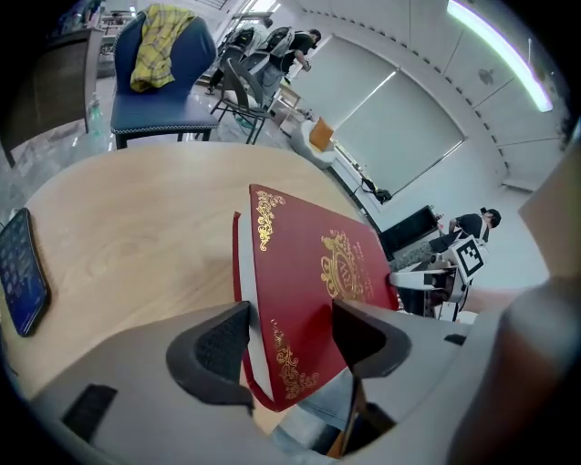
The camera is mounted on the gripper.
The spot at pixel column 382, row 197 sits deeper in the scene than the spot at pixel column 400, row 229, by 1.2 feet.
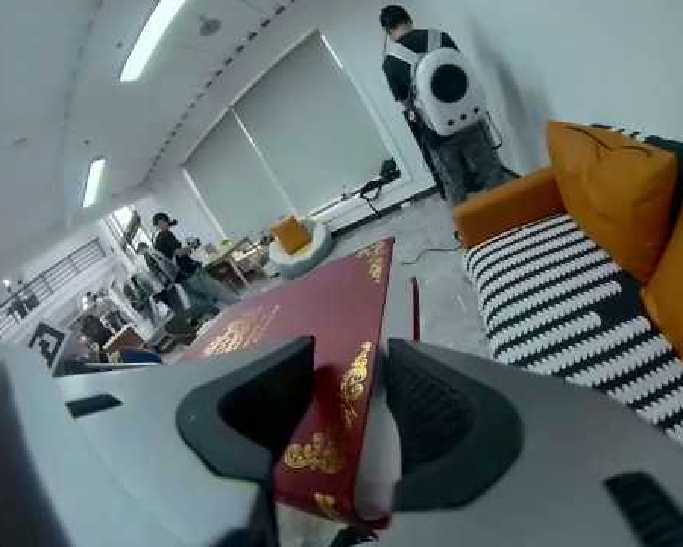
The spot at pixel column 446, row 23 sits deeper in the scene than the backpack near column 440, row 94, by 0.9 feet.
